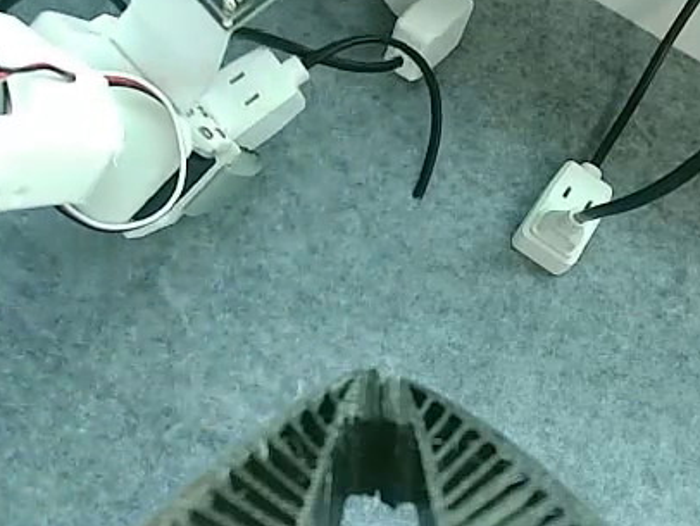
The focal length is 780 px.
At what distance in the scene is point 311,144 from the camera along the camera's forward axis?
36.8 centimetres

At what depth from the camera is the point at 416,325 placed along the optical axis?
34.9 centimetres

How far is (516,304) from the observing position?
0.356m

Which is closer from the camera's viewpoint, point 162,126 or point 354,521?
point 162,126

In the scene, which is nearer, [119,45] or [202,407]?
[119,45]

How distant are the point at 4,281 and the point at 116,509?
0.336 feet

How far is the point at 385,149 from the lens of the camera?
37.1 centimetres

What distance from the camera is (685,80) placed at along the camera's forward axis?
398mm

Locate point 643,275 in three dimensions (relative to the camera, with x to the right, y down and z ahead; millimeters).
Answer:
(143, 6, 366)

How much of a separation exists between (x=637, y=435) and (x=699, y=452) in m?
0.031

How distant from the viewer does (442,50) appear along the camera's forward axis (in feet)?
1.238

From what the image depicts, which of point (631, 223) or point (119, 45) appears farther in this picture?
point (631, 223)

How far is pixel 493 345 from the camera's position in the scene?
13.74 inches

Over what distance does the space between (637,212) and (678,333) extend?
0.063 meters

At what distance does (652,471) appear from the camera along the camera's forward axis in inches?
13.37

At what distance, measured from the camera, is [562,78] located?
39.0 cm

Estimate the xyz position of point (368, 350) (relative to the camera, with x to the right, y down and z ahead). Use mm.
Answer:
(8, 39, 343)

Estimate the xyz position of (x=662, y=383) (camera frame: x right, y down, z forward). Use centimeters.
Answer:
(14.6, 5.7, 35.1)

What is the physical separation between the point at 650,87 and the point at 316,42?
176 mm

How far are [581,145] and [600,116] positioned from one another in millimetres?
20

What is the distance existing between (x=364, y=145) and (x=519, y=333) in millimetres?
115
